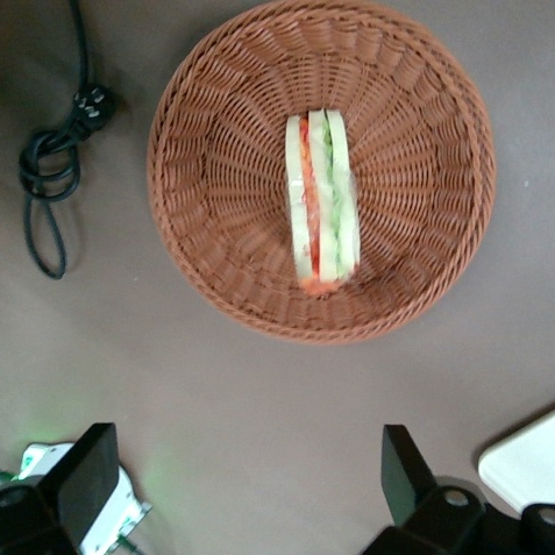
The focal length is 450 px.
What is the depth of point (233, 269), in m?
0.458
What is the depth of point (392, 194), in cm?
40.4
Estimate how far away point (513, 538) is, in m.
0.097
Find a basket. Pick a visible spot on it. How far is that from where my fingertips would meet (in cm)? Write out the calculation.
Where the fingertips would meet: at (253, 430), depth ≈ 16.3 cm
Basket: at (203, 140), depth ≈ 41.5 cm
Forward = object depth − fingertip depth = 41.5 − 16.3 = 25.2 cm
Right of the fingertips ≈ -6.5 cm
Down from the fingertips ≈ -18.6 cm
Straight-line distance = √(forward² + right² + down²) = √(25.2² + (-6.5)² + (-18.6)²) = 32.0 cm
